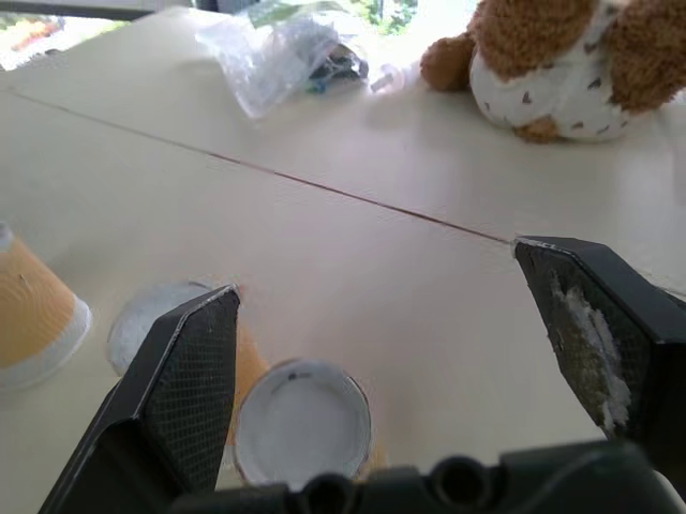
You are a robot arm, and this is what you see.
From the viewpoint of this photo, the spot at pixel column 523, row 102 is 36.9 cm away.
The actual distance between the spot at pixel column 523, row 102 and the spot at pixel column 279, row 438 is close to 35.3 cm.
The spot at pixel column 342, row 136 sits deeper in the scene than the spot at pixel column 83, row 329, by 17.3 cm.
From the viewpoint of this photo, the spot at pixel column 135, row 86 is 52.8 cm away.
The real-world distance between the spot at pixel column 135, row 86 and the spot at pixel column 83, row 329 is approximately 38.0 cm.
